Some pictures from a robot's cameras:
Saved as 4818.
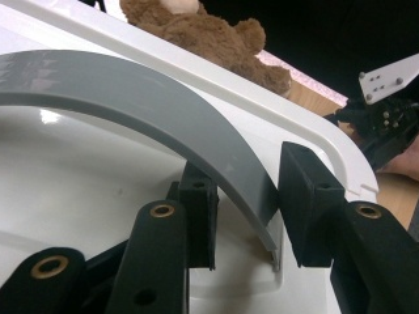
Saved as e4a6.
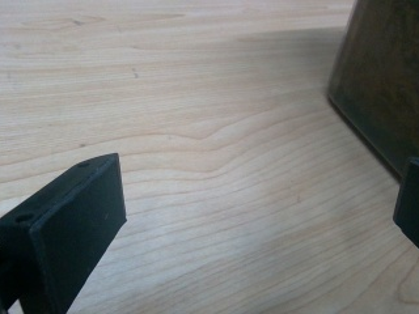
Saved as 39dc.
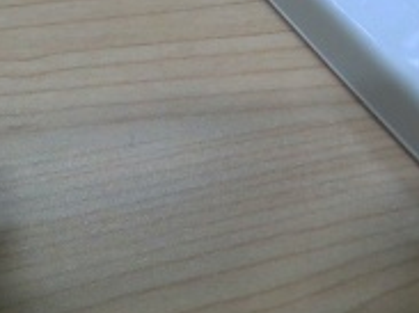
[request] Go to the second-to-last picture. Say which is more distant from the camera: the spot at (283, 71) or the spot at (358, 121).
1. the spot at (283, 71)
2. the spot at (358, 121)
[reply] 1
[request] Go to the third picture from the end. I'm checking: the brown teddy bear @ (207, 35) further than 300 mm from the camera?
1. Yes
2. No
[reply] 1
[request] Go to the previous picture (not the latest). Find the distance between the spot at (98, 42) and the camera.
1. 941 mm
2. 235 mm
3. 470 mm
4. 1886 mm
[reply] 2
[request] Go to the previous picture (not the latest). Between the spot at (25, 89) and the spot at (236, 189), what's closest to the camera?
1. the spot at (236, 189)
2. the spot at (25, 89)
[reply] 1
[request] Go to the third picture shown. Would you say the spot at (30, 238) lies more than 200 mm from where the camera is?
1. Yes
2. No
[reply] 2
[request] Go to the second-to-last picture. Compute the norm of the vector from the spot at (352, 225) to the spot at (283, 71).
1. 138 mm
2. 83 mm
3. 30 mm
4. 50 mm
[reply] 1
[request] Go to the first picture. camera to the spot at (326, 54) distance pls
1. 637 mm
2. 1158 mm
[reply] 2
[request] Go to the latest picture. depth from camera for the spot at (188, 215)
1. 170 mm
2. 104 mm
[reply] 2
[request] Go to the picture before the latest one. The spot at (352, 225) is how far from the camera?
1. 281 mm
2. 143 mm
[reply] 2
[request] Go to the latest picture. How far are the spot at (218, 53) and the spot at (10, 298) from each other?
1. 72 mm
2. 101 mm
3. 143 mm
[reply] 1
